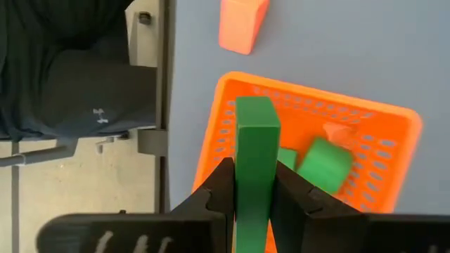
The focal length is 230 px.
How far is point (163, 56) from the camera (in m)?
0.225
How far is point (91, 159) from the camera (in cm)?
132.0
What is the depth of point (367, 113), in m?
0.128
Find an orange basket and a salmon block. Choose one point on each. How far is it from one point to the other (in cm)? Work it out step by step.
Orange basket: pixel (380, 130), depth: about 13.9 cm
Salmon block: pixel (240, 22), depth: about 17.9 cm
Offset in the image plane: about 11.9 cm
Depth offset = 17.9 - 13.9 = 4.0 cm
Distance = sqrt(offset in the image plane^2 + depth offset^2) = sqrt(11.9^2 + 4.0^2) = 12.6 cm
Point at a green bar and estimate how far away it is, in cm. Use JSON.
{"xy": [254, 152], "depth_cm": 7.5}
